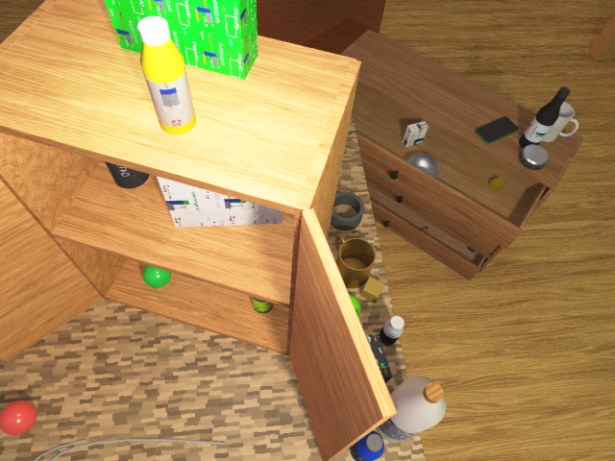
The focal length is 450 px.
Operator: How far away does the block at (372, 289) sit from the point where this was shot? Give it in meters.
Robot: 1.118 m
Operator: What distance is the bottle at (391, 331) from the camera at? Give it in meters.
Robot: 1.011 m
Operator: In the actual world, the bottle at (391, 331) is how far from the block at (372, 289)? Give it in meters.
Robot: 0.137 m
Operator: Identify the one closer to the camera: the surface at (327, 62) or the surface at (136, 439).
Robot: the surface at (327, 62)
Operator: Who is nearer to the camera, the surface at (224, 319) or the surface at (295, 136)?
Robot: the surface at (295, 136)
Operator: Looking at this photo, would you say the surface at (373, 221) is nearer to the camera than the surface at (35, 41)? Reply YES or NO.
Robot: NO
